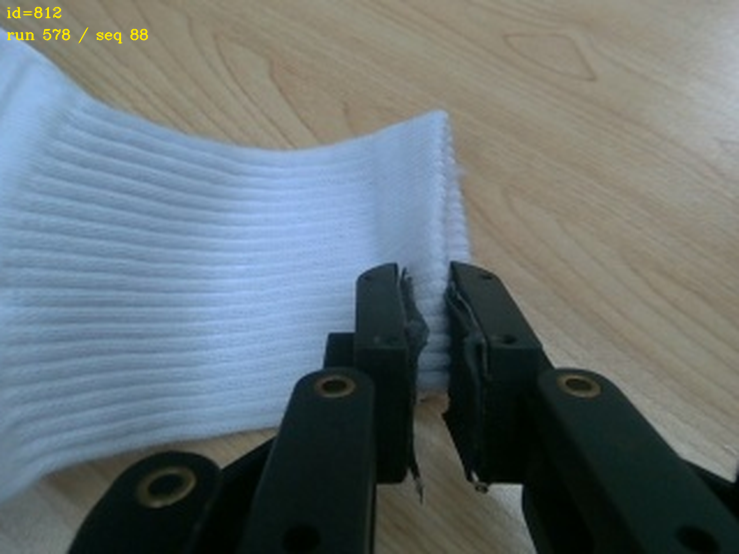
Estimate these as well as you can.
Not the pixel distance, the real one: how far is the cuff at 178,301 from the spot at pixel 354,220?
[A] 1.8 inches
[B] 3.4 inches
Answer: [A]
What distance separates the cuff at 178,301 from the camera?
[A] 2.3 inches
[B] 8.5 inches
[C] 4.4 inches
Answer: [C]
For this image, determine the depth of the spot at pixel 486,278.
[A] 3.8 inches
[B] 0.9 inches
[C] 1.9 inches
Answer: [A]
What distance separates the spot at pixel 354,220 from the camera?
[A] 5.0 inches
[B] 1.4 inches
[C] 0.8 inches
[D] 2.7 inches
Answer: [A]
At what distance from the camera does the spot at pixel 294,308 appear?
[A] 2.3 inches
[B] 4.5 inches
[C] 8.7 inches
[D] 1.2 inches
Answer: [B]
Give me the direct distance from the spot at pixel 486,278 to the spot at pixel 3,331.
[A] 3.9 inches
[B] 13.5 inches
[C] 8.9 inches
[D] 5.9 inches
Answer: [A]
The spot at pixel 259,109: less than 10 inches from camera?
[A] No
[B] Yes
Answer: [B]
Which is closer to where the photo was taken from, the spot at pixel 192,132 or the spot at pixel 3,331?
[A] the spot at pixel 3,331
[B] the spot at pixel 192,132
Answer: [A]
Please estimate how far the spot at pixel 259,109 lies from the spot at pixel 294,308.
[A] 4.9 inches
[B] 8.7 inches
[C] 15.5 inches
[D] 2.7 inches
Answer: [D]
